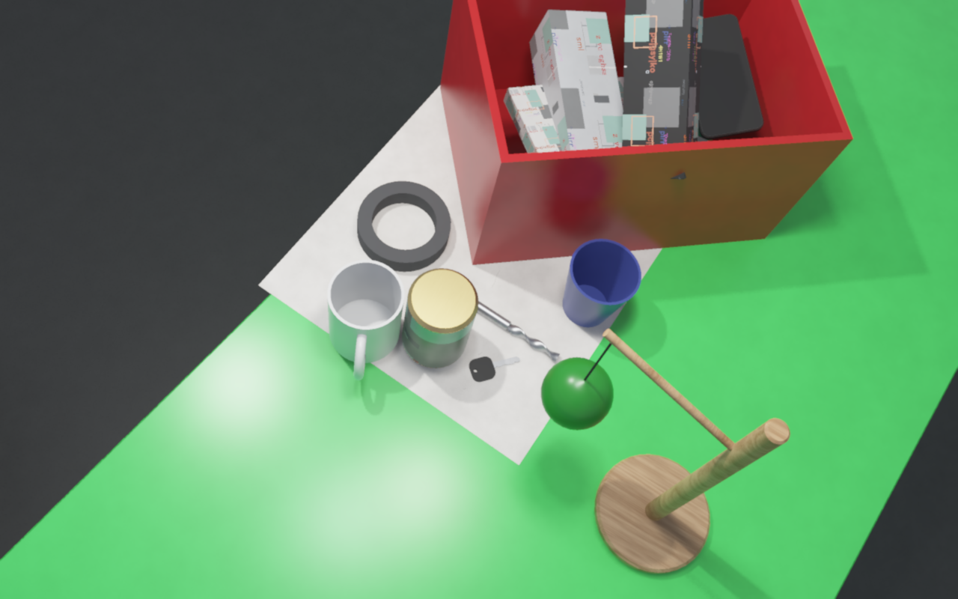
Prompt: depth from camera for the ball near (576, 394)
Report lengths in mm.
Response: 782 millimeters

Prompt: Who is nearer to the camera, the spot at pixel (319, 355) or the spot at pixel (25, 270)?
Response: the spot at pixel (319, 355)

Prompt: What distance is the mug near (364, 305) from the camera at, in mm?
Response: 1014 millimeters

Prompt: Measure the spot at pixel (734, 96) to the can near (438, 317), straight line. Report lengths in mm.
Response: 448 millimeters

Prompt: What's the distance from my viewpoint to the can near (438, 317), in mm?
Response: 905 millimeters

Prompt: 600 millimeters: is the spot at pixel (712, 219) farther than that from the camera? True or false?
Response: true

